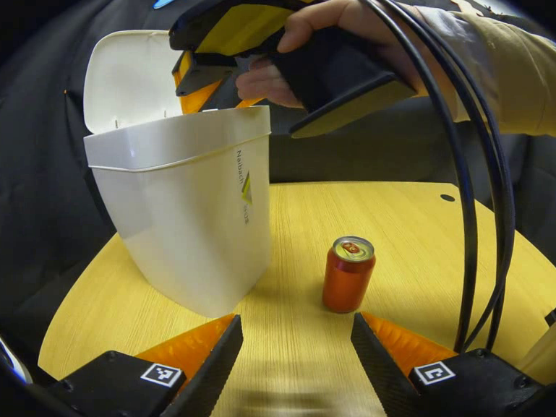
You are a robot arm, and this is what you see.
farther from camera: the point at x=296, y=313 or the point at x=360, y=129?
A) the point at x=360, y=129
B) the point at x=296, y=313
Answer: A) the point at x=360, y=129
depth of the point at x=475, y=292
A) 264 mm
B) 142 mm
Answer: A) 264 mm
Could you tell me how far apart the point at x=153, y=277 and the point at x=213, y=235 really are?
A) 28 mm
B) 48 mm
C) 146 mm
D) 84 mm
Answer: C) 146 mm
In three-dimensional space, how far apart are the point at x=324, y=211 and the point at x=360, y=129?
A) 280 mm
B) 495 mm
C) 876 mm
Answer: A) 280 mm
